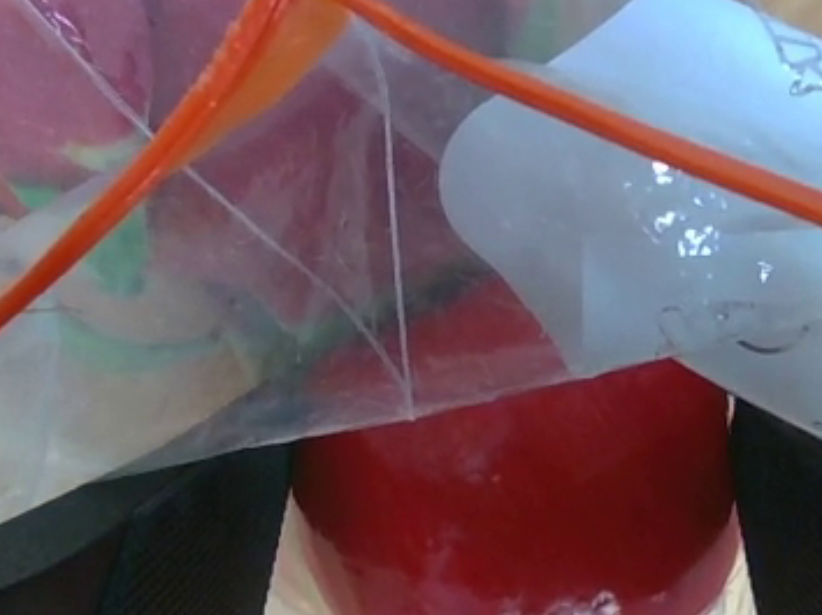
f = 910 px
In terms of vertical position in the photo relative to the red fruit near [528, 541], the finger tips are further up.
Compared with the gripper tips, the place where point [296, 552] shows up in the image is lower.
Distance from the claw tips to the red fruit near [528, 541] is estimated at 3 cm.
